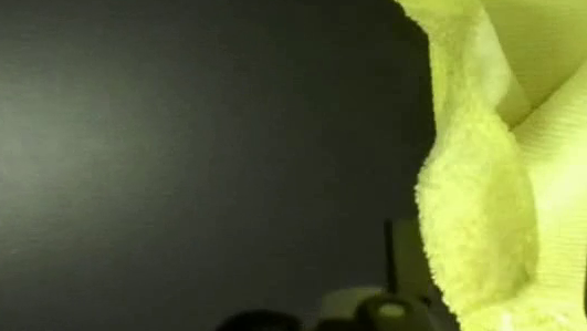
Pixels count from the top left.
Not the pixel distance, the real one: how far is the spot at (552, 84) from the spot at (106, 230)? Use m. Reply in plain English.
=> About 0.161 m.
How far from the camera would you say the spot at (21, 195) is? Use m. Reply in plain English.
=> It's roughly 0.303 m from the lens.
Based on this photo, what's the distance between the spot at (283, 74) and the spot at (405, 31)? Use m. Reply in plain English.
=> approx 0.043 m
Looking at this photo, what's the depth of the spot at (106, 230)? Use m. Reply in plain English.
=> Maybe 0.294 m.
Estimate the camera's range to the spot at (405, 31). Use m. Reply in plain English.
=> It's about 0.263 m away.
For this image, determine the depth of the spot at (283, 74). Use m. Reply in plain English.
=> I'd estimate 0.274 m.
Depth-wise, the spot at (296, 210) or the spot at (552, 84): which comes first? Reply in plain English.
=> The nearer one is the spot at (552, 84).
